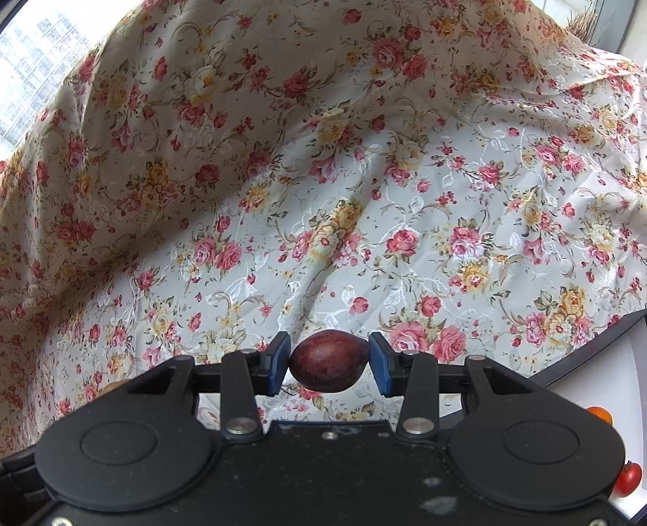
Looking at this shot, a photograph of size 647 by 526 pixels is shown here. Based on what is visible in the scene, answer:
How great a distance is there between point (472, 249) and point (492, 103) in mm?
169

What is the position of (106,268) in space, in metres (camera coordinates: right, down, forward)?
(-0.288, 0.004, 0.306)

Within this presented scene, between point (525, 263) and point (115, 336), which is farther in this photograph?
point (115, 336)

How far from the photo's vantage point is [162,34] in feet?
0.496

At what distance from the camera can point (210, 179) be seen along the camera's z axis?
0.869 feet

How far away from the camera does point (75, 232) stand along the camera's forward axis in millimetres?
235

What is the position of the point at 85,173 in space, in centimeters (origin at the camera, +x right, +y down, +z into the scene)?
(-22.5, -8.4, 19.6)

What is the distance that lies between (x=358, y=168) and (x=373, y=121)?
0.046 meters

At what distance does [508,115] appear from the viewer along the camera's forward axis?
25.3 centimetres

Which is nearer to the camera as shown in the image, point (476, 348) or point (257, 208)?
point (476, 348)

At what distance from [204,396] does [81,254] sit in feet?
0.743

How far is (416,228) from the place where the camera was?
241mm

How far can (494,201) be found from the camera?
0.777 feet

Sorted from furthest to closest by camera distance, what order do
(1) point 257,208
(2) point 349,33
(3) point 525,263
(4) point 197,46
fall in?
1. (1) point 257,208
2. (3) point 525,263
3. (2) point 349,33
4. (4) point 197,46

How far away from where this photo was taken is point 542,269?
0.208 metres

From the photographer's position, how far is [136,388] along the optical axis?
63 mm

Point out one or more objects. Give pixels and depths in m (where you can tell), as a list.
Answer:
- orange cherry tomato (601, 414)
- small dark red plum (328, 356): 0.122 m
- white tray (586, 388)
- rose-patterned cloth (364, 202): 0.257 m

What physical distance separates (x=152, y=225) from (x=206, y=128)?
130 millimetres
